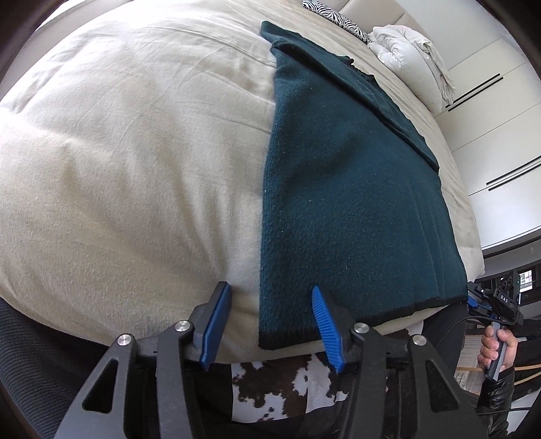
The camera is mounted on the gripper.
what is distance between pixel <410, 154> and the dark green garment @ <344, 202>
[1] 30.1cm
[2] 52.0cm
1

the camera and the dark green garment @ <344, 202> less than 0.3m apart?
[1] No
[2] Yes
2

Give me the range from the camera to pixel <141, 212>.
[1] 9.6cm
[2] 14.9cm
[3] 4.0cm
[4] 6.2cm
1

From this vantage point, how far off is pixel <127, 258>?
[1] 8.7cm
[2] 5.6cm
1

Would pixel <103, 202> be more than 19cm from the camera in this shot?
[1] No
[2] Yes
1

